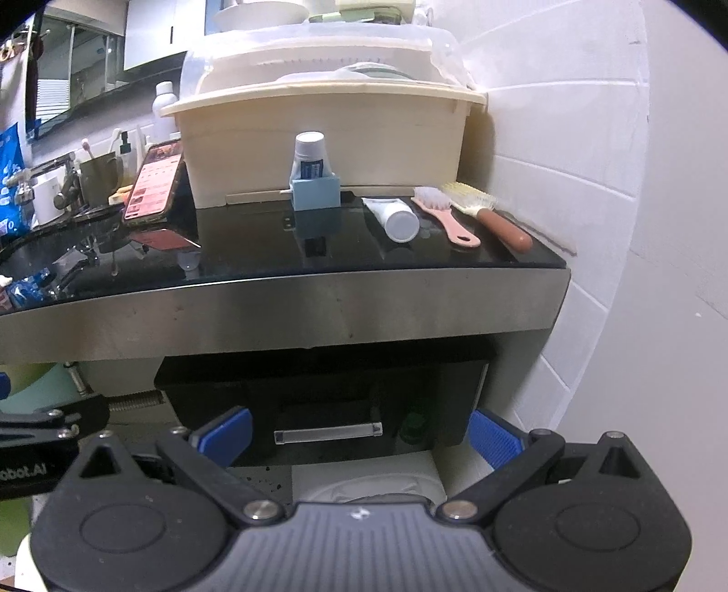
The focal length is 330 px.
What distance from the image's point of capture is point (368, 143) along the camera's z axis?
1.277ft

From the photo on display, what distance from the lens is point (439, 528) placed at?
0.166ft

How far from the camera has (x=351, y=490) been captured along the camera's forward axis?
546 mm

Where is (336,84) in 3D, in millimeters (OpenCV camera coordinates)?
(-26, -281, 315)

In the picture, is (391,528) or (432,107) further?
(432,107)

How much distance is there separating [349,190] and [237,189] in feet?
0.499

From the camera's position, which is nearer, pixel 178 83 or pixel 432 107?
pixel 432 107

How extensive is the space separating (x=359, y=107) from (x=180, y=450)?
413mm

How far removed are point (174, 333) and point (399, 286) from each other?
7.79 inches

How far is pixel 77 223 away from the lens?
1.744 ft

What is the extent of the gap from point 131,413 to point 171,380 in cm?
87.1

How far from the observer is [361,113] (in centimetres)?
35.9

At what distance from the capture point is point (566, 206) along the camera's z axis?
27.8 centimetres

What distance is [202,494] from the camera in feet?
0.203

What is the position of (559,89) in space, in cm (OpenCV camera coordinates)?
(20.4, -24.2, 23.4)

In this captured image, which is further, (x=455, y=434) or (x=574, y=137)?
(x=455, y=434)

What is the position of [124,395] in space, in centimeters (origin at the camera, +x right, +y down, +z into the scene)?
(-57.7, 16.4, 67.8)

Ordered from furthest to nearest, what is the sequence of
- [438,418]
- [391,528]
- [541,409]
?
[438,418] → [541,409] → [391,528]

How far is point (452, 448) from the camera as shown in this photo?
0.624 m

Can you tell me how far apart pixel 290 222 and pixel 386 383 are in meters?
0.229

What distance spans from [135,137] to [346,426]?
0.746 meters

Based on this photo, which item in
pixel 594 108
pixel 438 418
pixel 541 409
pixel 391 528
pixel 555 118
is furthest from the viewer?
pixel 438 418

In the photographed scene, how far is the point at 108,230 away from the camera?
1.284 feet
